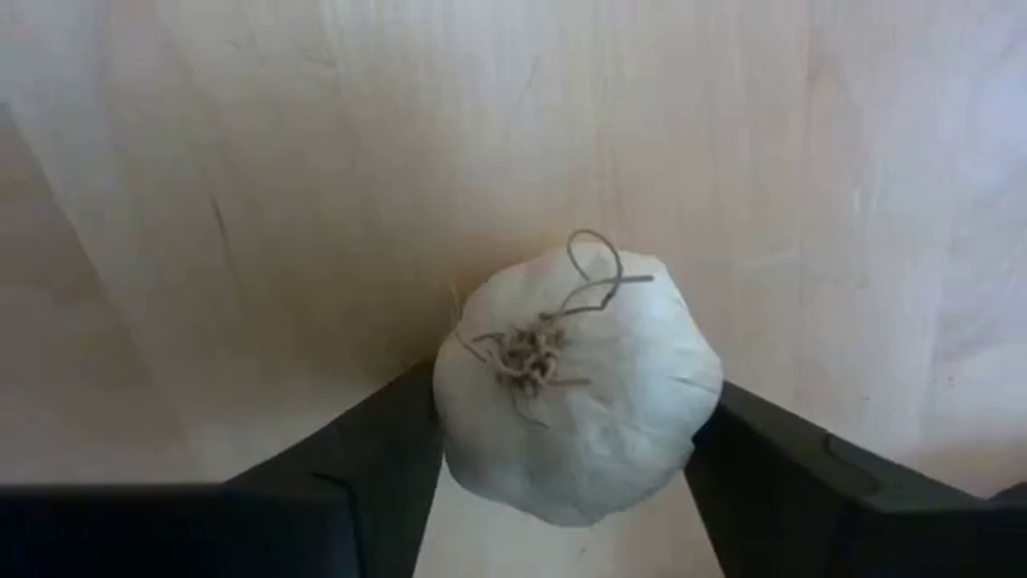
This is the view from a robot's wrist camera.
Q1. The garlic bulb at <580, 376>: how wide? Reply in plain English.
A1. The real-world width of the garlic bulb at <580, 376> is close to 1.9 inches.

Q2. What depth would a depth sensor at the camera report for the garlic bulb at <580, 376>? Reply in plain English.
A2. Relative to the camera, the garlic bulb at <580, 376> sits at a depth of 3.2 inches.

